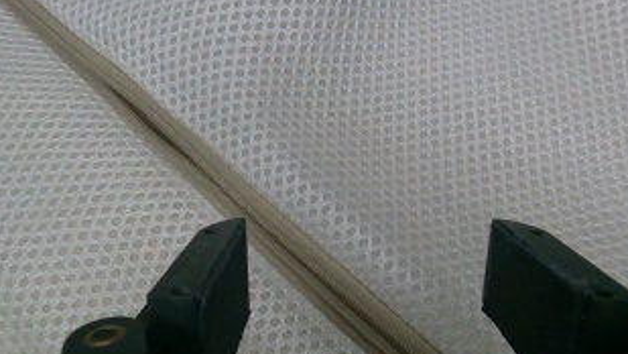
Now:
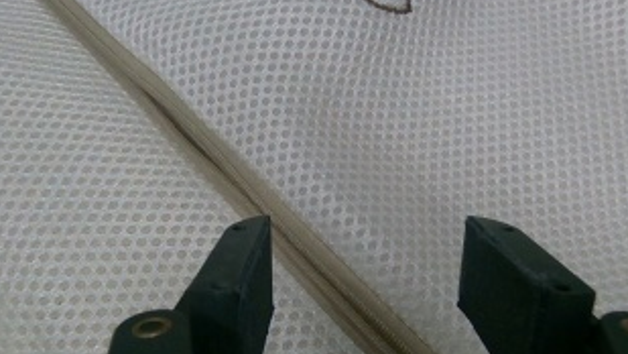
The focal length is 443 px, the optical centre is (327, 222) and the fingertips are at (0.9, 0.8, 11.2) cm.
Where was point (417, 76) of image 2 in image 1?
[381, 50]
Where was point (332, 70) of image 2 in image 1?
[291, 49]
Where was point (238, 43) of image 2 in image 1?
[196, 30]
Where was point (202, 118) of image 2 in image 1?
[165, 108]
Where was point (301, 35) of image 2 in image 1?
[258, 17]
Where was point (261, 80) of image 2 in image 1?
[220, 65]
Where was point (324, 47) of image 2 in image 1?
[282, 27]
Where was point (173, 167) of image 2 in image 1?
[141, 159]
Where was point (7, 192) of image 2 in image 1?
out of view
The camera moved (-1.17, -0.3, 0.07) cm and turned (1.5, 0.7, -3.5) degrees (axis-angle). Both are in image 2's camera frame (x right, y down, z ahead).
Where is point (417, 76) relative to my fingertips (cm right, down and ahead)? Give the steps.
In image 1: (381, 50)
Lens distortion: small
Corrected for the turn = (381, 50) rotated by (-1.5, -0.7, 3.5) degrees = (385, 67)
Disparity in x = 385 − 417 = -32 px
Pixels from centre = 385 − 327 = 58 px
Depth = (focal length × move right − pixels from centre × move ahead) / disparity = (443 × (-1.17) − 58 × 0.07) / (-32) = (-518.31 − 4.06) / (-32) = -522.37 / (-32) = 16.3 cm
Right of the camera = (x − centre x) × depth / focal length = (417 − 327) × 16.3 / 443 = 3.3 cm
Down from the camera = (y − centre y) × depth / focal length = (76 − 222) × 16.3 / 443 = -5.4 cm
Offset = (right, down, depth) − fingertips = (3.3, -5.4, 16.3) − (0.9, 0.8, 11.2) = (2.4, -6.2, 5.1) cm
Between the fingers? no
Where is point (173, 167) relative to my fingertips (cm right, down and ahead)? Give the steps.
In image 1: (141, 159)
Lens distortion: small
Corrected for the turn = (141, 159) rotated by (-1.5, -0.7, 3.5) degrees = (139, 159)
Disparity in x = 139 − 173 = -34 px
Pixels from centre = 139 − 327 = -188 px
Depth = (focal length × move right − pixels from centre × move ahead) / disparity = (443 × (-1.17) − (-188) × 0.07) / (-34) = (-518.31 − (-13.16)) / (-34) = -505.15 / (-34) = 14.9 cm
Right of the camera = (x − centre x) × depth / focal length = (173 − 327) × 14.9 / 443 = -5.2 cm
Down from the camera = (y − centre y) × depth / focal length = (167 − 222) × 14.9 / 443 = -1.8 cm
Offset = (right, down, depth) − fingertips = (-5.2, -1.8, 14.9) − (0.9, 0.8, 11.2) = (-6.1, -2.6, 3.7) cm
Between the fingers? no
